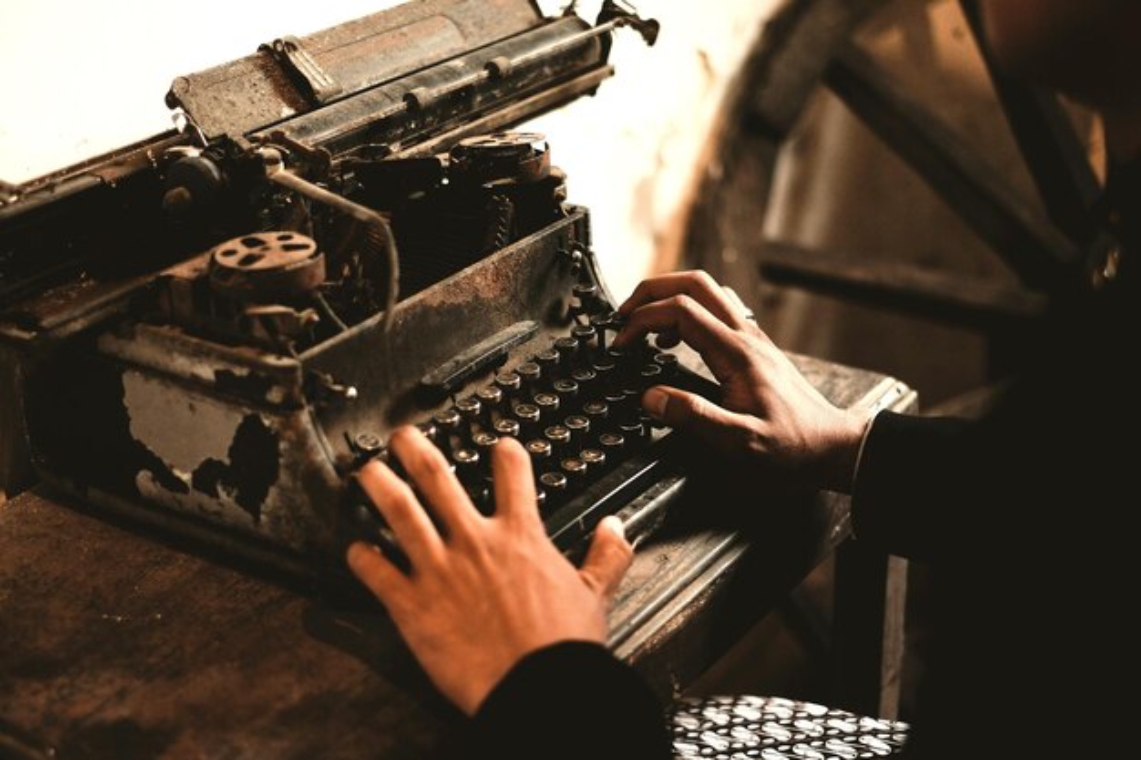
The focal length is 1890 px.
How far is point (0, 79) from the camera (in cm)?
131.4
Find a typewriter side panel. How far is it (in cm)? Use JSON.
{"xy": [186, 440], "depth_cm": 116.4}
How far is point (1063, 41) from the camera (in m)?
1.017
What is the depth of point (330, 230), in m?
1.244
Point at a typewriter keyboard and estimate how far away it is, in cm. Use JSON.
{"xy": [558, 427], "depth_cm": 121.2}
